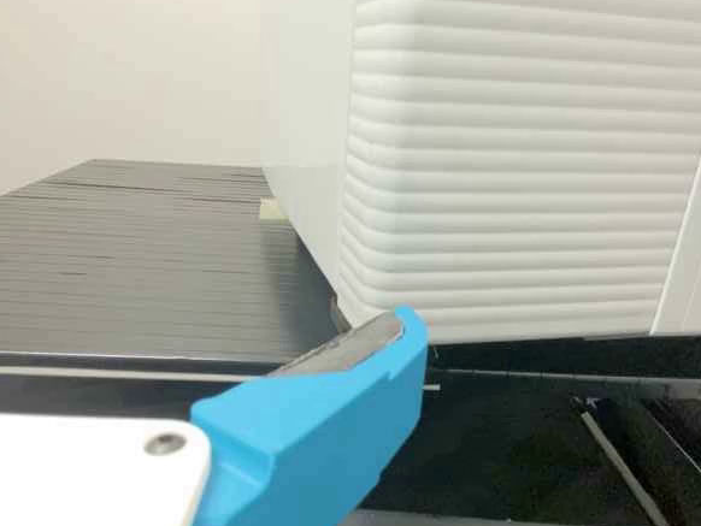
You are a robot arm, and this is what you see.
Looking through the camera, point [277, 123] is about 43.9 cm away.
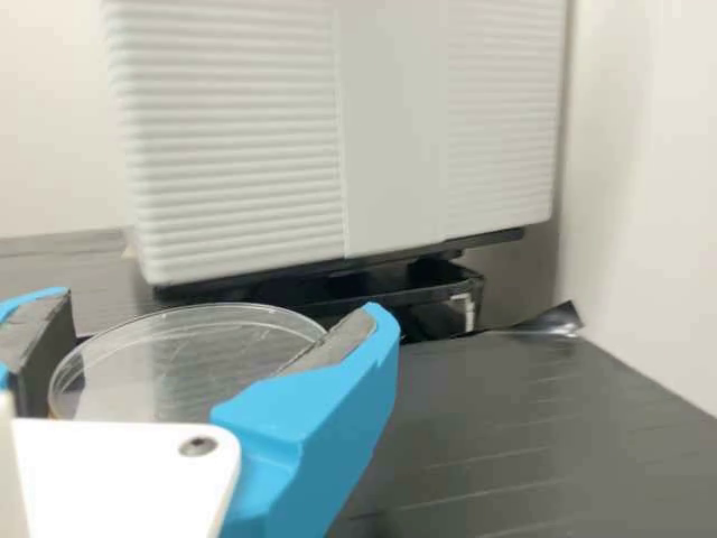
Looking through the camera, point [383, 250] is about 35.3 cm away.
